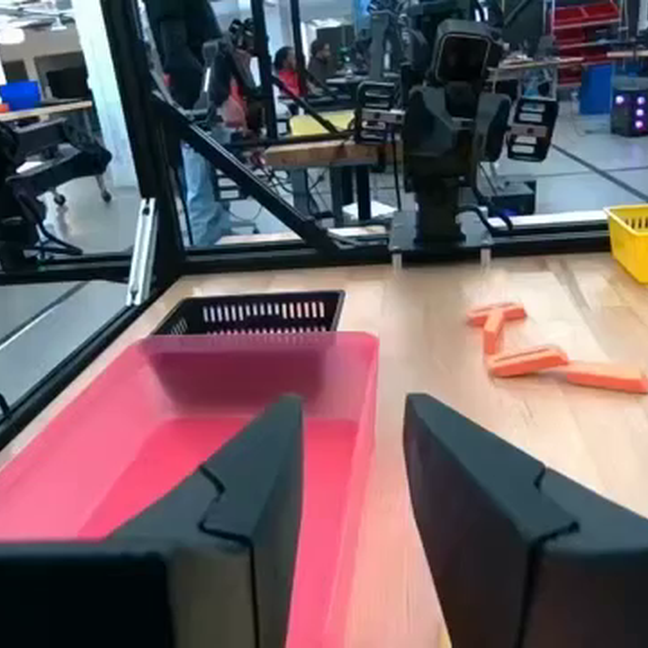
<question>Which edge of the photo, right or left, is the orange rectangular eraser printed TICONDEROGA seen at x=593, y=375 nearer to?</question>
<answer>Right.</answer>
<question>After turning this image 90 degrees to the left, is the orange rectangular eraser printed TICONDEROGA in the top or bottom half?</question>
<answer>Top.</answer>
